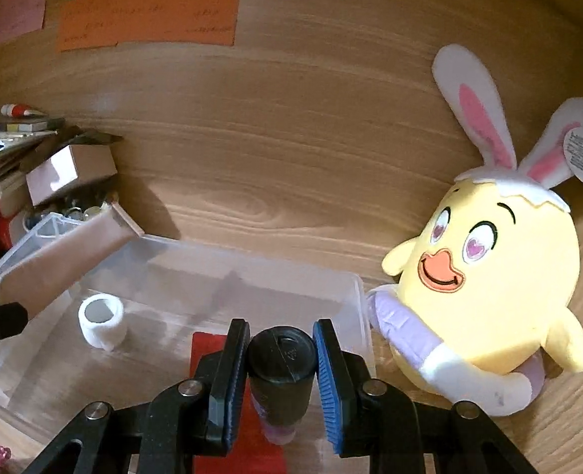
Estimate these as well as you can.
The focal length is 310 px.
pixel (27,151) distance to camera (cm) ... 20.6
d_depth(pixel (246,68), pixel (449,385)) (cm) ... 8.7
range to pixel (474,57) (cm) ... 18.3
depth to pixel (165,254) (cm) ... 21.1
camera depth of pixel (169,393) (cm) ... 7.0
